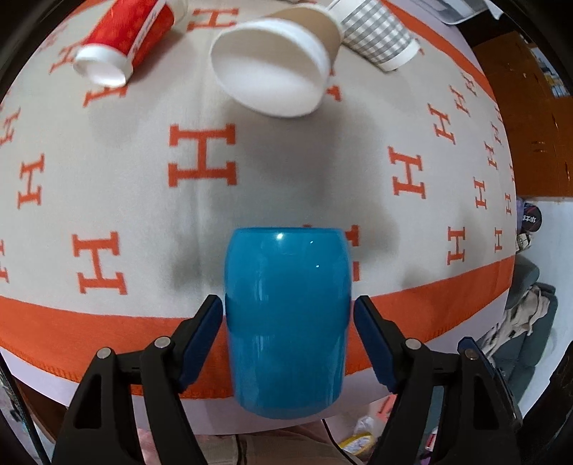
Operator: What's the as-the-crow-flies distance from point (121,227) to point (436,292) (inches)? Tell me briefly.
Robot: Estimated: 11.9 in.
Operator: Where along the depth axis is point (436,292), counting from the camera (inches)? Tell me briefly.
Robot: Point (436,292) sits about 8.0 in away.
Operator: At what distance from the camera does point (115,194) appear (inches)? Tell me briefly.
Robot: Looks like 4.6 in.
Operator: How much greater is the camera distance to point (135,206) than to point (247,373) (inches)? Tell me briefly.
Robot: Roughly 1.0 in farther from the camera.
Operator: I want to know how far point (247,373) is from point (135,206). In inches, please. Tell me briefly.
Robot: roughly 4.9 in
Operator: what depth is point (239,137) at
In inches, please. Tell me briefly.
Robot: About 5.4 in.
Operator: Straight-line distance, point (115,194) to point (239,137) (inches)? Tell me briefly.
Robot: Approximately 3.8 in.
